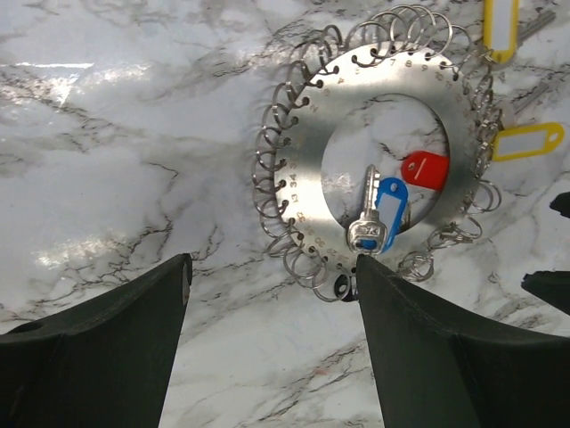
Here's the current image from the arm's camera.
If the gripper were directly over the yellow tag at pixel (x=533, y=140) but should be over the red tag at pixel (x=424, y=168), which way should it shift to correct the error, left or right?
left

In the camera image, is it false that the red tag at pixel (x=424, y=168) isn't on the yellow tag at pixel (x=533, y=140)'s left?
yes

